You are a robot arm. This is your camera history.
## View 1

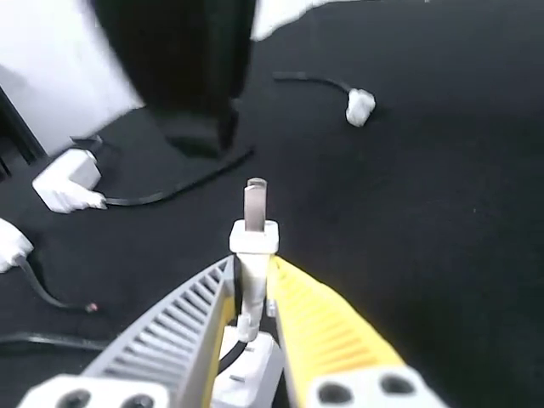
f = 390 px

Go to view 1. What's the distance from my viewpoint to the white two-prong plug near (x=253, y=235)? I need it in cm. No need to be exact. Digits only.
12
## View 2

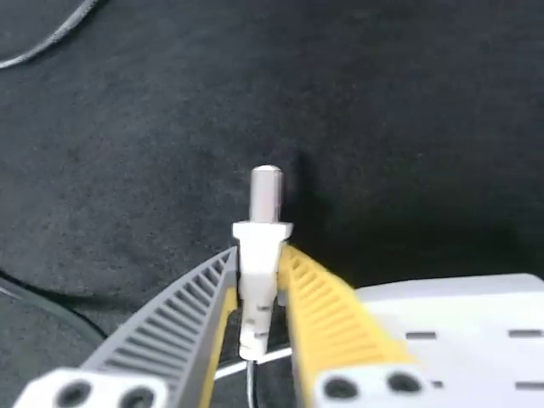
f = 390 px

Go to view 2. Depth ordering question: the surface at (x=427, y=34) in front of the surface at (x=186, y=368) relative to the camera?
Nope.
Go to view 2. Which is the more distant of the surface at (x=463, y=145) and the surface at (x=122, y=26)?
surface at (x=122, y=26)
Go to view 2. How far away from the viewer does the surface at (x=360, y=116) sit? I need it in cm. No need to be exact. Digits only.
11
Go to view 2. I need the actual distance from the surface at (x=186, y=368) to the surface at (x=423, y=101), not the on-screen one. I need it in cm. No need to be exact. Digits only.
9
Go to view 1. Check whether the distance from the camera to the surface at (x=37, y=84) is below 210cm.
Yep.
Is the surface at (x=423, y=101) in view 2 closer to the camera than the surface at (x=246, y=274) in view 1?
Yep.
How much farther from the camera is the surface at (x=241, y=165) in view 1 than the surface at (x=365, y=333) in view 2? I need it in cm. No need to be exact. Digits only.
22
